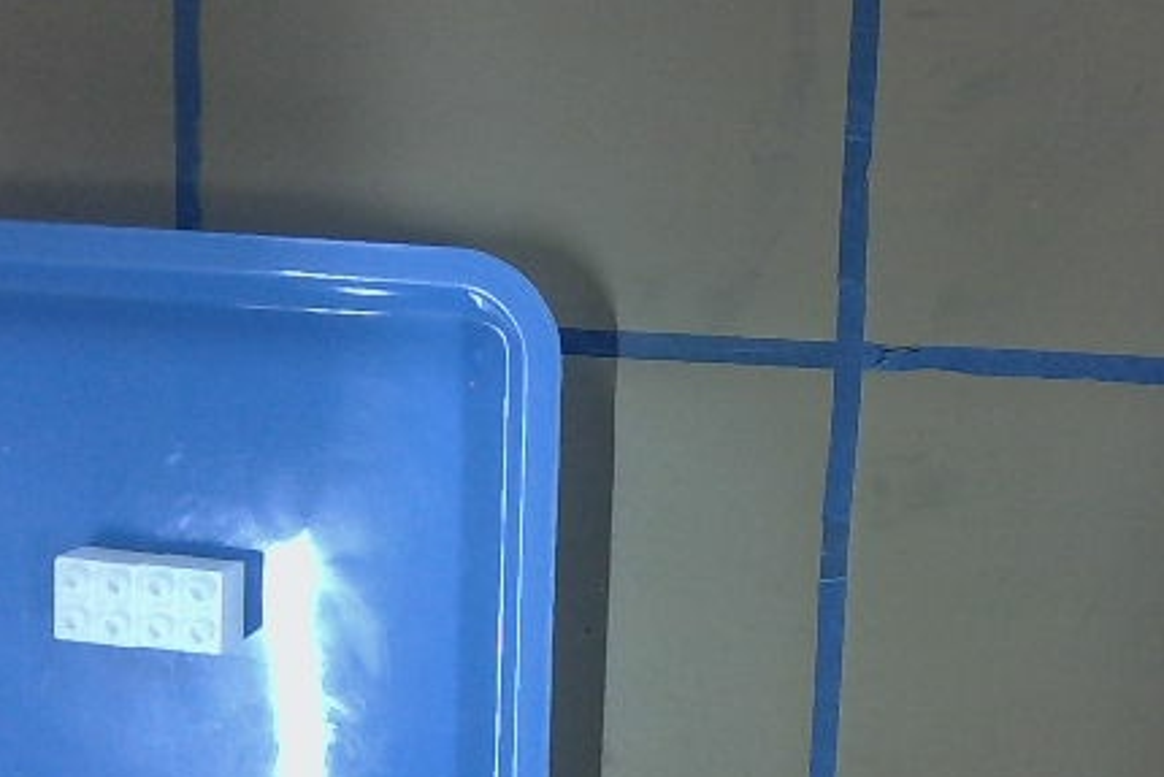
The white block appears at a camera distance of 18 in.
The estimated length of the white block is 3 in.
